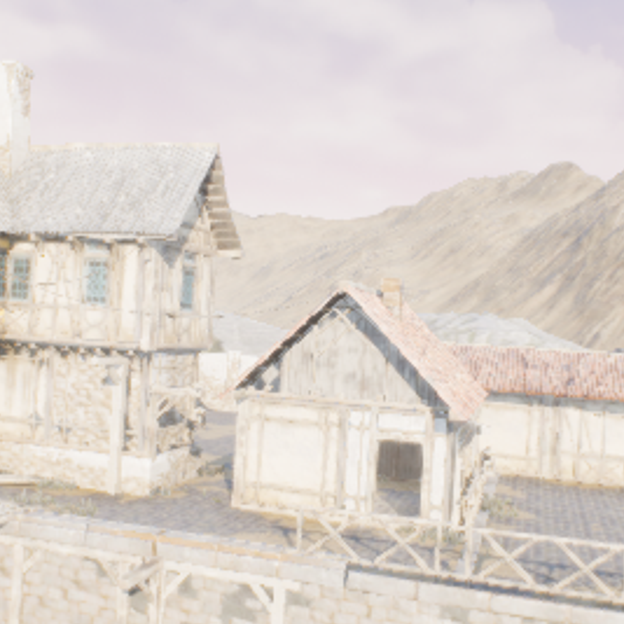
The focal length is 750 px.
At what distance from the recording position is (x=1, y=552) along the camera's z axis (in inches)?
692

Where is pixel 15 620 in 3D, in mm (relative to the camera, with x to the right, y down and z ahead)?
(-6826, 7111, 17263)

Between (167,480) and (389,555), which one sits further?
(167,480)

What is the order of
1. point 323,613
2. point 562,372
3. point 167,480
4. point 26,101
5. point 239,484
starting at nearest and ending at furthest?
point 323,613, point 239,484, point 167,480, point 26,101, point 562,372

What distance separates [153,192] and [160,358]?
4.66 m

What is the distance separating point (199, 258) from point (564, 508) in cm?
1318

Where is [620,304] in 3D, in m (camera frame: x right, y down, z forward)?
(26.31, -0.55, 63.34)

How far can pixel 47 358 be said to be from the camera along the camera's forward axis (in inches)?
853

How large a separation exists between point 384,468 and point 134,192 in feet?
38.3

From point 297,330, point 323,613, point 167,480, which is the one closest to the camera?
point 323,613

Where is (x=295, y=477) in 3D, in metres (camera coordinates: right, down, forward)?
(-0.42, 4.30, 19.29)

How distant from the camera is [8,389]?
22060 millimetres

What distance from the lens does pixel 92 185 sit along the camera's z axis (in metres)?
21.8

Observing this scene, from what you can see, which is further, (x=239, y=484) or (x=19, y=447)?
(x=19, y=447)

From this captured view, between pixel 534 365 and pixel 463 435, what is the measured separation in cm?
1099

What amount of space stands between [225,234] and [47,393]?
23.7ft

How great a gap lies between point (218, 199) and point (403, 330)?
7343 millimetres

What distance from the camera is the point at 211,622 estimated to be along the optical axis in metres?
16.0

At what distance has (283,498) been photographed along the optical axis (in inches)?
762

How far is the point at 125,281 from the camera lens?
2040cm

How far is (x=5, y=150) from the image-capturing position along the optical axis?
2285 cm

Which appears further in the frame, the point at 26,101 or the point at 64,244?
the point at 26,101

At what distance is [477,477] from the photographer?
19531 millimetres
